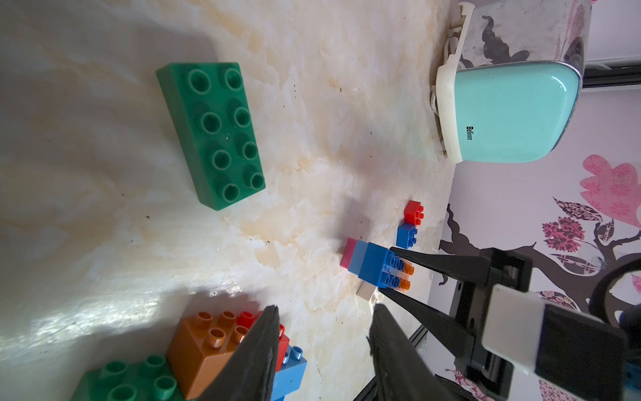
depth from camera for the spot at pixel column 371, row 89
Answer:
around 24.2 cm
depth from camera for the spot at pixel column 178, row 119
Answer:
around 10.2 cm
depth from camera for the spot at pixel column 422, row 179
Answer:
around 44.3 cm
